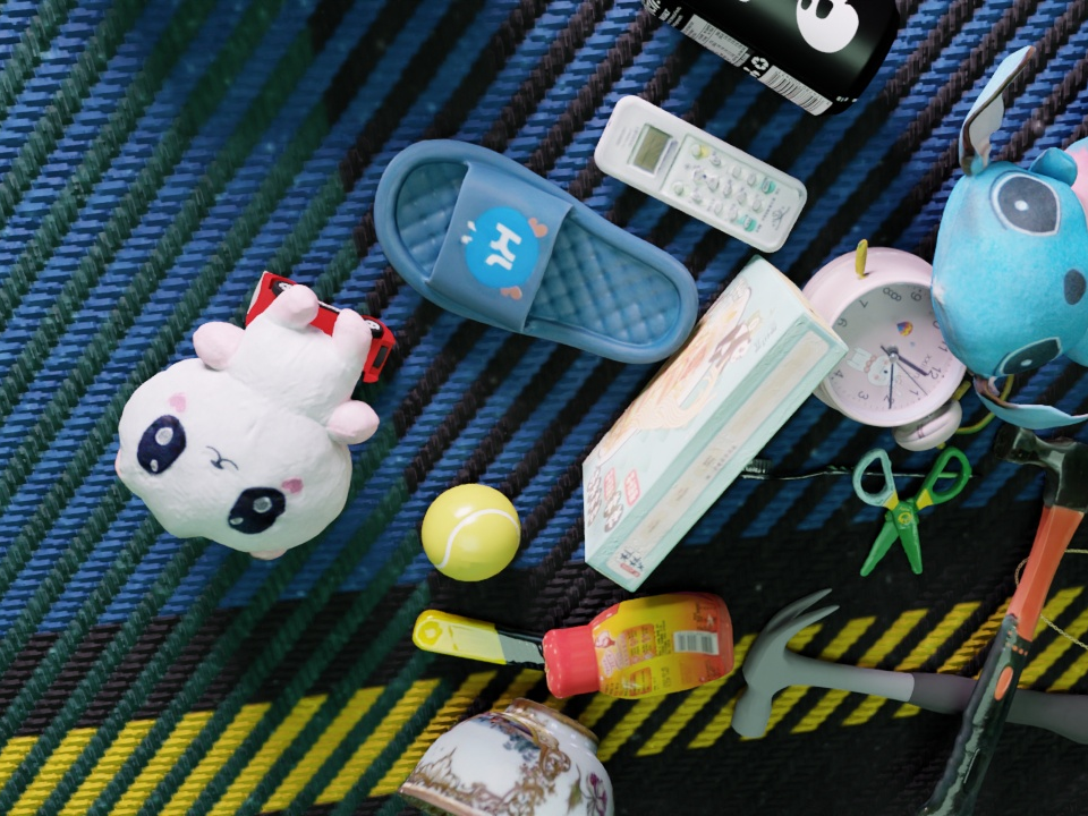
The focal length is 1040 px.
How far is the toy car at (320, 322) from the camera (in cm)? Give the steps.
Edge pixels: (253, 296), (387, 360)
True span: about 9.5 cm
Span in the image = sqrt((387 - 253)^2 + (360 - 296)^2) = 148 px
Distance = focal length * true span / span in the image = 1040 * 9.5 / 148 = 66.8 cm
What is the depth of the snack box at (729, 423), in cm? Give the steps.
Edge pixels: (808, 302), (585, 561)
True span: about 21.4 cm
Span in the image = sqrt((808 - 585)^2 + (561 - 302)^2) = 342 px
Distance = focal length * true span / span in the image = 1040 * 21.4 / 342 = 65.1 cm
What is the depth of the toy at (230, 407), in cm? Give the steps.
Edge pixels: (285, 289), (283, 554)
True span: about 16.2 cm
Span in the image = sqrt((285 - 283)^2 + (554 - 289)^2) = 265 px
Distance = focal length * true span / span in the image = 1040 * 16.2 / 265 = 63.6 cm
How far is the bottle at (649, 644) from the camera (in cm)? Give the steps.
Edge pixels: (543, 660), (732, 631)
True span: about 13.8 cm
Span in the image = sqrt((732 - 543)^2 + (660 - 631)^2) = 191 px
Distance = focal length * true span / span in the image = 1040 * 13.8 / 191 = 75.1 cm
